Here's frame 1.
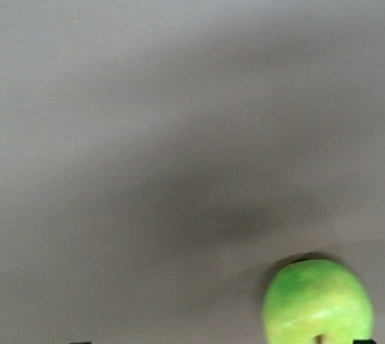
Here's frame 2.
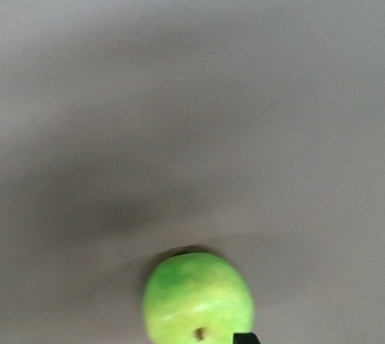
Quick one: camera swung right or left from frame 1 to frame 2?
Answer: Right
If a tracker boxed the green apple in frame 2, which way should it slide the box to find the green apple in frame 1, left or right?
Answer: Right
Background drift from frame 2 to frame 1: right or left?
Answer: Right
